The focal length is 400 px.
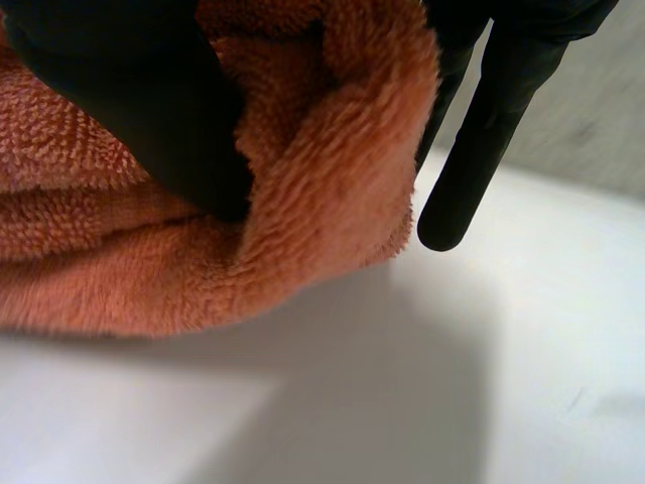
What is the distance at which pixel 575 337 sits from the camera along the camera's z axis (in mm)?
180

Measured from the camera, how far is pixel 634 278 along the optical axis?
25.7 centimetres

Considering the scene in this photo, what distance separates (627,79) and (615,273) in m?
0.389

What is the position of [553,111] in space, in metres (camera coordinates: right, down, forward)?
(0.329, -0.178, 0.551)

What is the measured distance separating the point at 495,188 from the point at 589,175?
212mm

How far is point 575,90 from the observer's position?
1.746ft

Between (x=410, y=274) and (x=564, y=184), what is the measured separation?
0.480 meters

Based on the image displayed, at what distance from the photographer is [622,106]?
513 mm

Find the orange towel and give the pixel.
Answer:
[313,223]

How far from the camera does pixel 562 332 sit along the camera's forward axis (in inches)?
7.16

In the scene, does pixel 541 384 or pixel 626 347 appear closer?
pixel 541 384

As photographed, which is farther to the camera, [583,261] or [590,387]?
[583,261]

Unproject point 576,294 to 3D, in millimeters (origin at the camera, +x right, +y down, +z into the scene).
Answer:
(143, 31, 219)

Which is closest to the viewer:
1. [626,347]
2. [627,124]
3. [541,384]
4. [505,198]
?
[541,384]

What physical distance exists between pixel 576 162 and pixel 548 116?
0.076 metres

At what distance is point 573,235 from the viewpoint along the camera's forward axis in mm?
321

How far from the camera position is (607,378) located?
0.156 metres

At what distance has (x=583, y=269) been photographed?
0.255 metres
